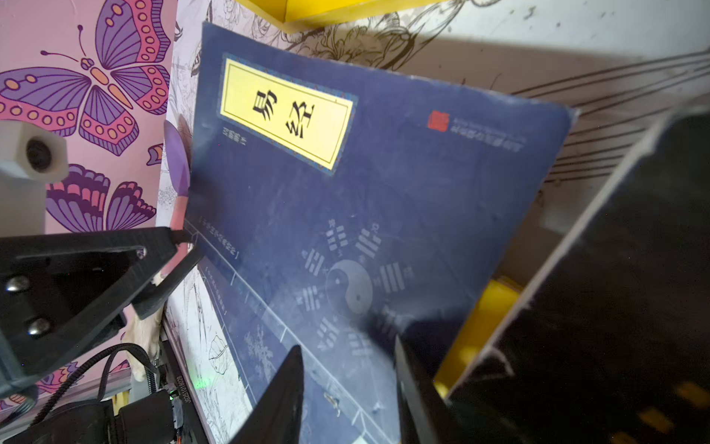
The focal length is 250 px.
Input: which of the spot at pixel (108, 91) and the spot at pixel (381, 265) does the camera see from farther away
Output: spot at pixel (108, 91)
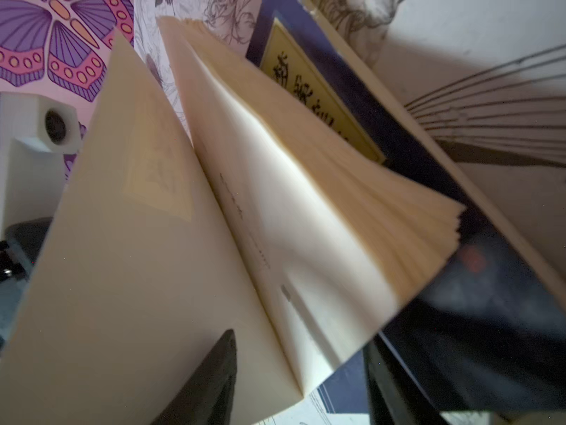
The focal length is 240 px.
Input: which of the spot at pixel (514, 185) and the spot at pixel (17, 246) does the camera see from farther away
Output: spot at pixel (17, 246)
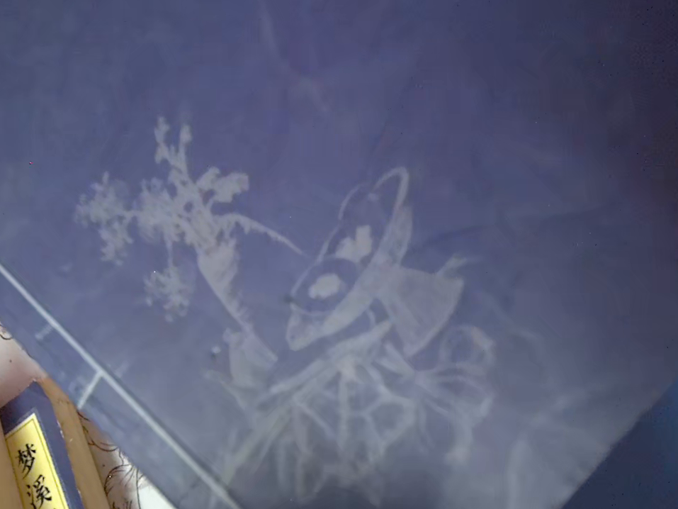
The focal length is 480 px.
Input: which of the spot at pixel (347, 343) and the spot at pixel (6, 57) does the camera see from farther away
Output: spot at pixel (6, 57)
